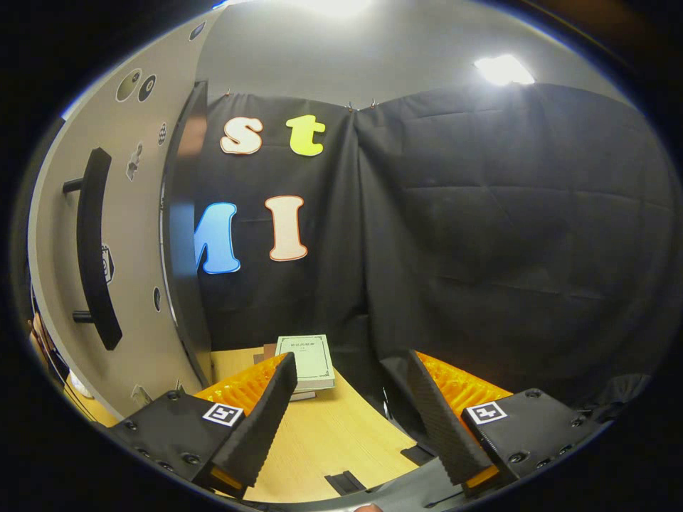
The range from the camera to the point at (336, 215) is 94.4 cm.
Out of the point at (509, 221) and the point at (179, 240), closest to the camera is the point at (179, 240).
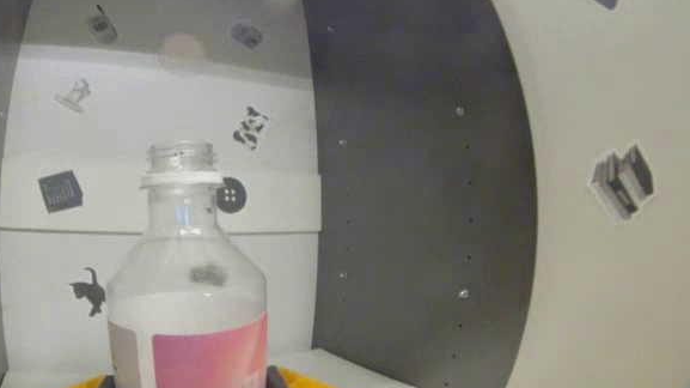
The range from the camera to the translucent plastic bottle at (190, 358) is 9.7 cm.
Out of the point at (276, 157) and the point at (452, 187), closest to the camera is the point at (452, 187).
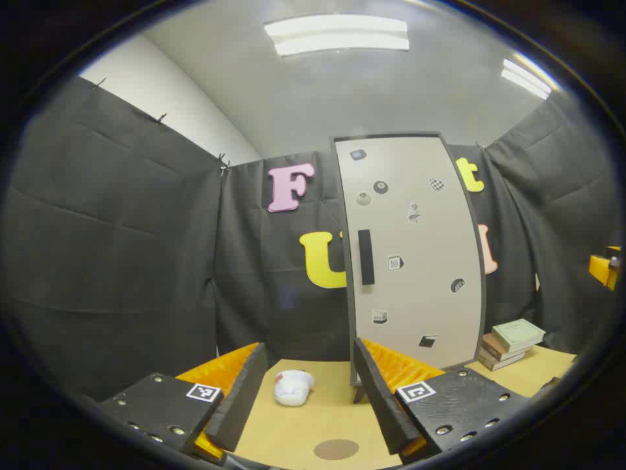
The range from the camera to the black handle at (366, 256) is 48.4 cm.
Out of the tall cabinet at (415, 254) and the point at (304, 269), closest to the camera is the tall cabinet at (415, 254).
